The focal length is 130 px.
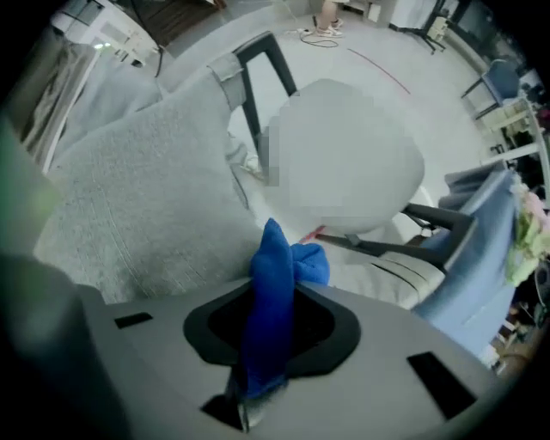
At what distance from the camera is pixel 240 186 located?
799mm

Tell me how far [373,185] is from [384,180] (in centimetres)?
3.4

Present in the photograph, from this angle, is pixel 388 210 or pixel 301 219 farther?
pixel 301 219

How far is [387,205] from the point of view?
258 mm

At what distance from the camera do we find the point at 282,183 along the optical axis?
333 millimetres

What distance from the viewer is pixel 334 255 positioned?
2.520 ft

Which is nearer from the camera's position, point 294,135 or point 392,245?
point 392,245

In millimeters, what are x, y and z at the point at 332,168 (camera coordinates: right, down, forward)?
(130, -110, 276)

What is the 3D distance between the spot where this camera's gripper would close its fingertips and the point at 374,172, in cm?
32.4

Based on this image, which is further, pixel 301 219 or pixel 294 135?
pixel 301 219

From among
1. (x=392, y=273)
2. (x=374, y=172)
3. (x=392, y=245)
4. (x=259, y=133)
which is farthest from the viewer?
(x=259, y=133)

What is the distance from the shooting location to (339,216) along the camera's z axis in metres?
0.293

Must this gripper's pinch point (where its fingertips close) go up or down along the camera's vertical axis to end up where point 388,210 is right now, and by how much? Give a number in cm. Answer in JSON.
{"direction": "up", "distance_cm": 6.9}

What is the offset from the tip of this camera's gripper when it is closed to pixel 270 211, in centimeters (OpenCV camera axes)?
(-2.5, -8.2, 68.9)

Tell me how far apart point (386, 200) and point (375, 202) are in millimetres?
29

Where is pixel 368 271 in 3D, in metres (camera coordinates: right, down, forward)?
(0.137, 0.081, 0.160)

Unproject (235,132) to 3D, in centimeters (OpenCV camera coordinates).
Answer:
(-30.5, -64.5, 88.2)

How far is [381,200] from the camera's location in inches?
10.24

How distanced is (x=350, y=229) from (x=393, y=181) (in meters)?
0.161

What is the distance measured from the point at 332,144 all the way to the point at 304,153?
69mm

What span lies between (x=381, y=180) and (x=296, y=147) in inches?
8.59

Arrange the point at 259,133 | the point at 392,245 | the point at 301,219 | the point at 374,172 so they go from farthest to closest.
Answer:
the point at 301,219 → the point at 259,133 → the point at 374,172 → the point at 392,245

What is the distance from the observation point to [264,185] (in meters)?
0.794

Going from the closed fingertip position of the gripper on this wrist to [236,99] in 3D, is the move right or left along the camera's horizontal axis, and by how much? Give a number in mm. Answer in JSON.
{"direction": "left", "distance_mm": 77}

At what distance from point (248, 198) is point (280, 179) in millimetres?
509

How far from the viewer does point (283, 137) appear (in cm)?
30.1

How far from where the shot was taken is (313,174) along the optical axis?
0.292m
